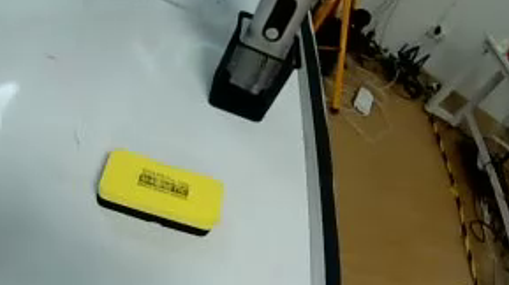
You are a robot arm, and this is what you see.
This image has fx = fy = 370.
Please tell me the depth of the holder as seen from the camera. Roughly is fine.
Maybe 40 centimeters.
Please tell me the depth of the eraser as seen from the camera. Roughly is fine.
Maybe 33 centimeters.
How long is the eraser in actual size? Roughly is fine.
My estimate is 12 centimeters.
